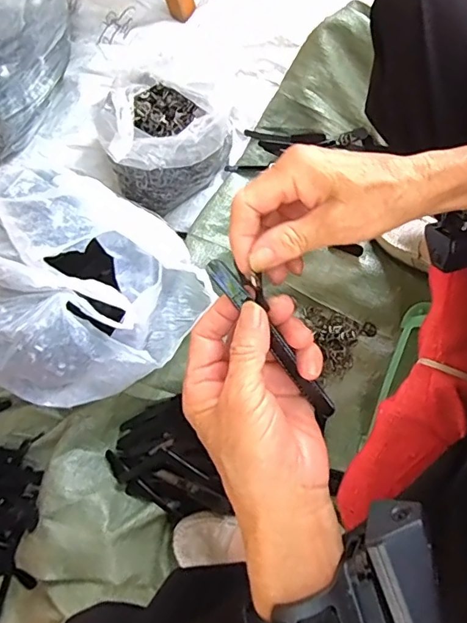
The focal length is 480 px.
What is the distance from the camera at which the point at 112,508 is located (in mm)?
656

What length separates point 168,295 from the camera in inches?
25.13

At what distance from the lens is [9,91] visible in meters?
0.709

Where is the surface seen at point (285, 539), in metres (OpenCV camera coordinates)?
(0.027, 0.103, 0.248)

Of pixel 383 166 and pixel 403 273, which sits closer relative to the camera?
pixel 383 166

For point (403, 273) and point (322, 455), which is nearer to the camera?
point (322, 455)

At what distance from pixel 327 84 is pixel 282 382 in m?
0.536

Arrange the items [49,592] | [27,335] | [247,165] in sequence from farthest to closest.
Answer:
[247,165] > [49,592] > [27,335]

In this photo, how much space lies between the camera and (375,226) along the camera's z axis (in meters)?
0.253

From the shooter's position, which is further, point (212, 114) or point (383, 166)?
point (212, 114)

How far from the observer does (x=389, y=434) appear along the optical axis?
0.463 m

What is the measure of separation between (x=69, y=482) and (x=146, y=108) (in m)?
0.508

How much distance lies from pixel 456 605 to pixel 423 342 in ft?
0.774

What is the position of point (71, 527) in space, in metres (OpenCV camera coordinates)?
(-0.181, 0.238, 0.635)

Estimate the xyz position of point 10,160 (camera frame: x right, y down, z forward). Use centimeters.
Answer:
(-35.8, -25.2, 78.4)

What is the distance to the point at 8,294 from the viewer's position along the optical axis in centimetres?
61.9

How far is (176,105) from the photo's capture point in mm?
689

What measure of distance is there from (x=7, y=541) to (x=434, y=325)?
0.590 m

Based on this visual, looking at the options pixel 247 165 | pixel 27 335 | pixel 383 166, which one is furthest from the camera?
pixel 247 165

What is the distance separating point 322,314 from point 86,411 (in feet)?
1.100

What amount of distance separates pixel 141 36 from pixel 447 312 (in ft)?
2.213

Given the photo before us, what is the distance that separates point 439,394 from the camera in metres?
0.455

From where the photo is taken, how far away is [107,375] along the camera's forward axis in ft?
1.948
